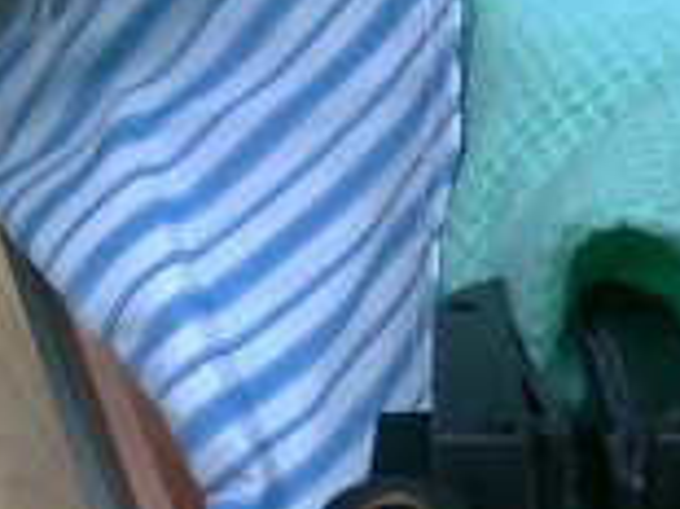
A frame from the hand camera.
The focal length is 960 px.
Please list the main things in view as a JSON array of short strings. ["blue-and-white striped cloth", "mint-green textured cloth", "black gripper", "wood-coloured surface", "reddish-brown strip"]
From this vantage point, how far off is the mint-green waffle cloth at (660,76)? 0.088 m
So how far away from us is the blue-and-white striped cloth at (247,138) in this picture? 0.131 m
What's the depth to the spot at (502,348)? 0.085 m
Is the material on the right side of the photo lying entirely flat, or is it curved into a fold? It is curved into a fold.
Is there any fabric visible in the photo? Yes, fabric is visible in the photo.
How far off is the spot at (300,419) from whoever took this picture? 0.110 m
